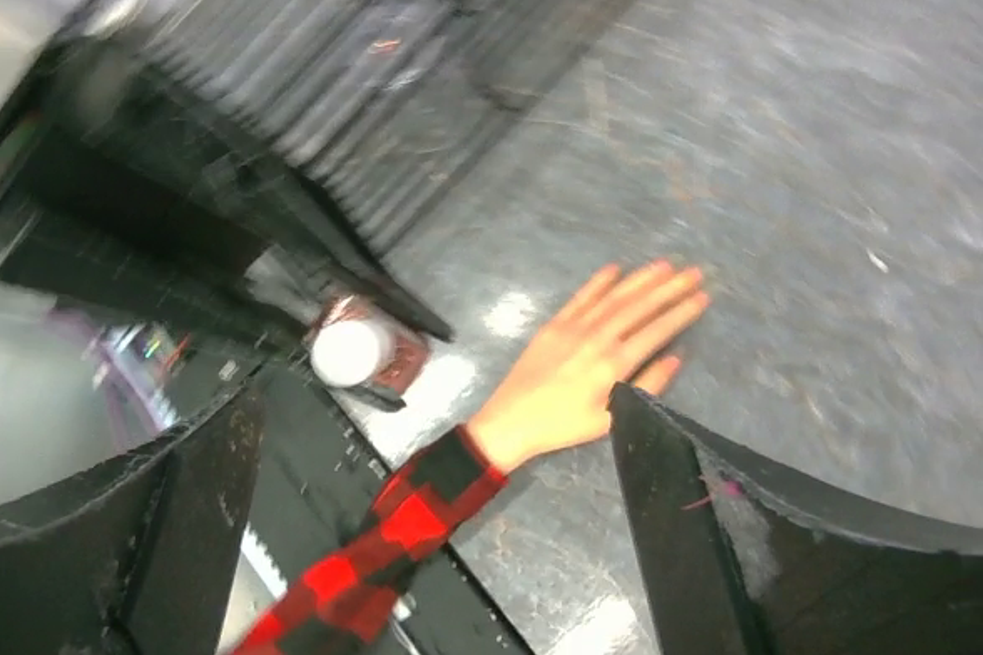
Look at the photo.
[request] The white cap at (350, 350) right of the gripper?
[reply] no
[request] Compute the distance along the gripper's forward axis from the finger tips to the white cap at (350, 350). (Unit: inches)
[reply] roughly 0.6 in
